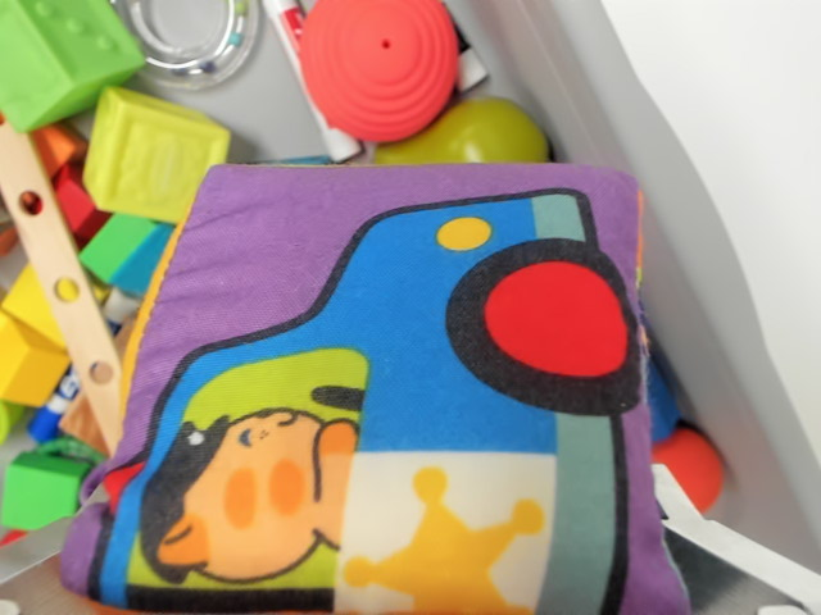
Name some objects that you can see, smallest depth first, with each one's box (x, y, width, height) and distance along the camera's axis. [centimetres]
- red round silicone toy: [300, 0, 158, 142], 31.1 cm
- green soft block: [0, 0, 145, 131], 31.8 cm
- yellow soft block: [83, 87, 147, 136], 33.1 cm
- green wooden block: [80, 214, 93, 82], 35.8 cm
- wooden strip with holes: [0, 119, 122, 332], 36.2 cm
- clear ring rattle: [110, 0, 149, 90], 36.9 cm
- yellow soft block: [1, 265, 108, 83], 38.9 cm
- yellow soft block: [0, 310, 69, 96], 39.0 cm
- red round silicone toy: [653, 427, 71, 85], 40.3 cm
- green soft block: [0, 452, 91, 78], 41.5 cm
- blue marker: [27, 288, 113, 155], 42.0 cm

